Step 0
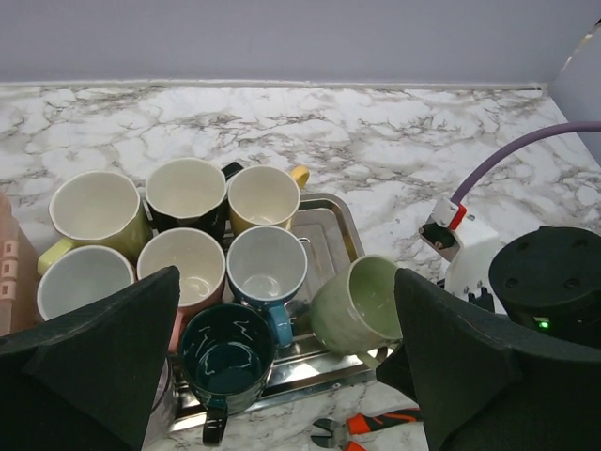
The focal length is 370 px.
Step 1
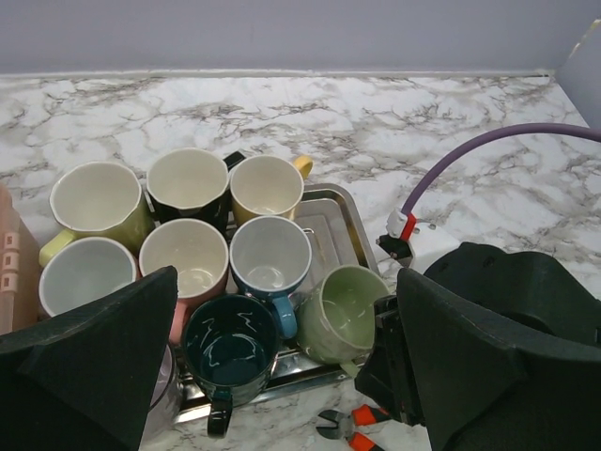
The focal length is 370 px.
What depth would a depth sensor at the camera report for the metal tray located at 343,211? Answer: 20.6 inches
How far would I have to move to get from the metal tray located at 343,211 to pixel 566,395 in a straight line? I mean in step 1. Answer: 18.6 inches
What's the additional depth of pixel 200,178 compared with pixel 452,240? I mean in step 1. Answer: 4.0 inches
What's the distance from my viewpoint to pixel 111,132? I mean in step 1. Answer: 20.8 inches
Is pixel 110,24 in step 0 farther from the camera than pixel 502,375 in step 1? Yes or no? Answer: yes
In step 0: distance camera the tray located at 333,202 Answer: 21.1 inches
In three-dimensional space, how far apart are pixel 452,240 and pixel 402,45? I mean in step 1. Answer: 20.2 inches
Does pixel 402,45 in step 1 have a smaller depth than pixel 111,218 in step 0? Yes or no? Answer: no
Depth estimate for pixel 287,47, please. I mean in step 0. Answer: 24.2 inches
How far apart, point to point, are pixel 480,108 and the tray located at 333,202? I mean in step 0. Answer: 16.1 inches
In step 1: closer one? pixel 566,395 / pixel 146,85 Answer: pixel 566,395
